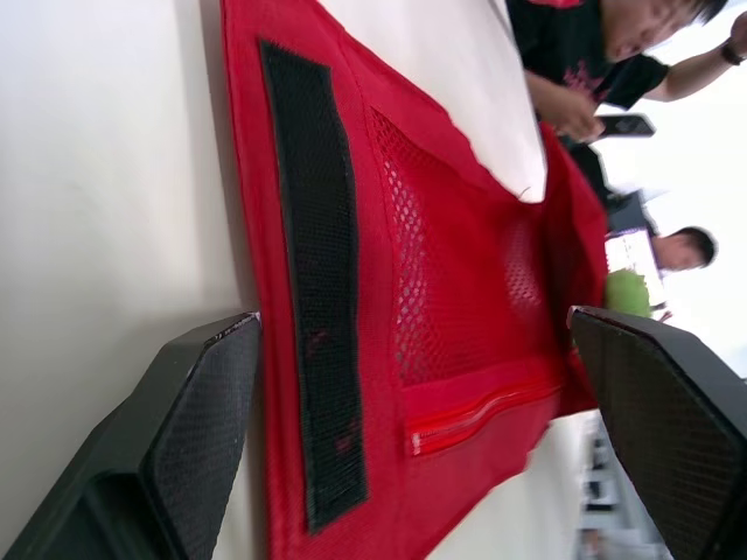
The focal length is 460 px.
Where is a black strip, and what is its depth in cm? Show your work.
Pixel: (318, 186)
Edge pixels: (302, 58), (346, 511)
Span in the image = √((346 − 302)² + (511 − 58)²) = 455 px
Real span ≈ 11.2 cm
Distance = focal length × real span ÷ span in the image = 460 × 11.2 ÷ 455 = 11.3 cm
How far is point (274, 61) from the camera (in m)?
0.11
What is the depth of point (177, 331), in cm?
8.6
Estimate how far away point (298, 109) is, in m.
0.11
